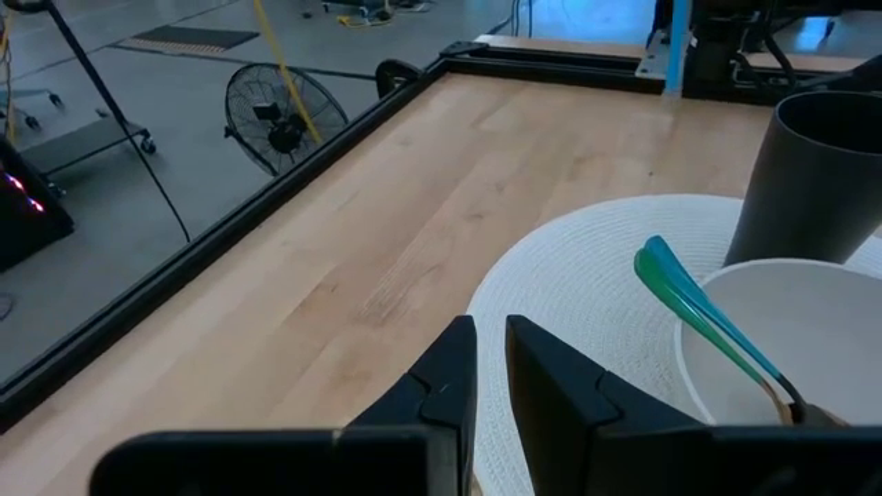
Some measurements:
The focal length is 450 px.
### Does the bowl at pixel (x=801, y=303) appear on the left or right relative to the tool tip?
Right.

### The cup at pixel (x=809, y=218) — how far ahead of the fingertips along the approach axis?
147 mm.

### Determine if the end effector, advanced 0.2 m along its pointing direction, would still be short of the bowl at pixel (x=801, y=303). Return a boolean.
False

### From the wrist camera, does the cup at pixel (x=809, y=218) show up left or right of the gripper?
Right.

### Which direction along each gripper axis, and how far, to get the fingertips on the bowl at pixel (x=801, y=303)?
191 mm to the right / 57 mm down / 129 mm forward.

